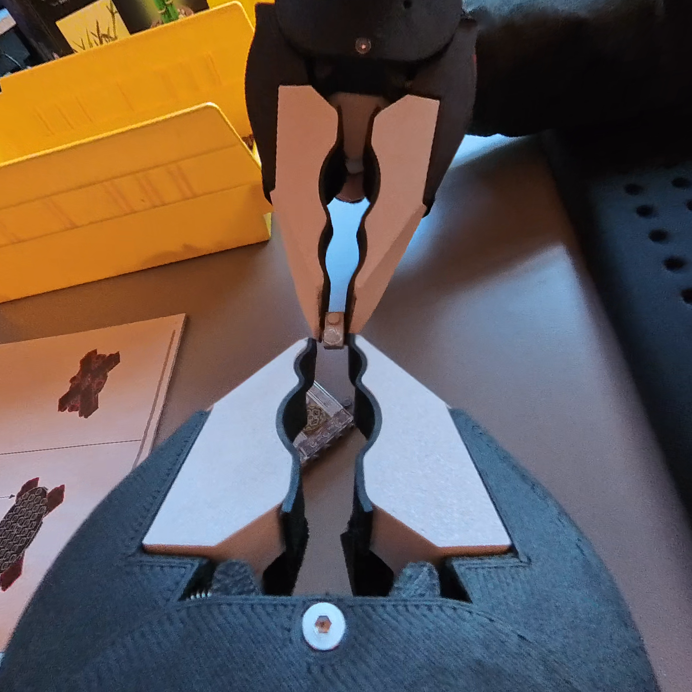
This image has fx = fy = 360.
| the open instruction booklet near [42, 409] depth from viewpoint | 23.5 centimeters |
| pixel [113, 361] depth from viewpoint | 25.0 centimeters |
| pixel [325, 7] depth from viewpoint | 15.1 centimeters |
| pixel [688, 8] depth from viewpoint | 21.8 centimeters |
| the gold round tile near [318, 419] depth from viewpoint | 18.8 centimeters |
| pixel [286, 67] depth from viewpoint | 15.4 centimeters |
